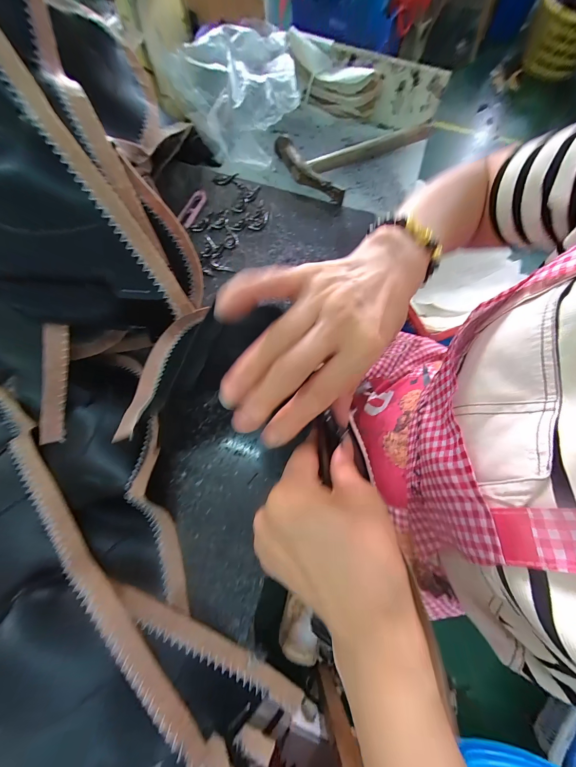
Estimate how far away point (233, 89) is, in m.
0.396
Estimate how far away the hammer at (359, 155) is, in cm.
47.7
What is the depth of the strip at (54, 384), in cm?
25.1
